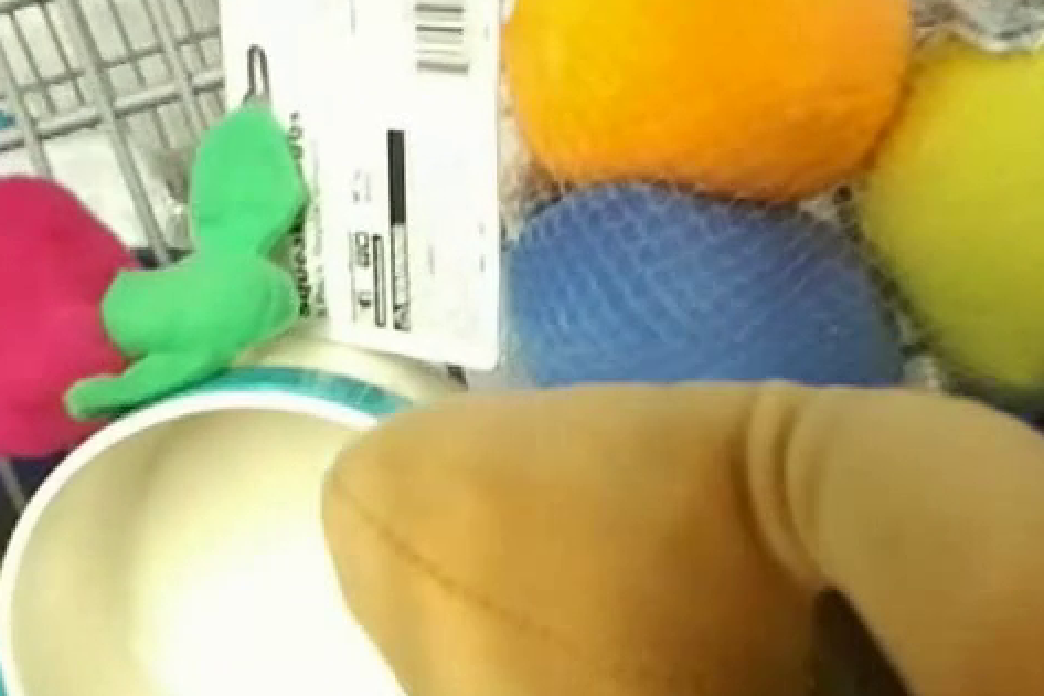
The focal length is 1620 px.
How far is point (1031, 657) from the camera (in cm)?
14.1
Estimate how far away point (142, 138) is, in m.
0.39
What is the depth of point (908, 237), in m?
0.33
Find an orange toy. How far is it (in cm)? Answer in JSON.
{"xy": [711, 3], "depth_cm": 30.6}
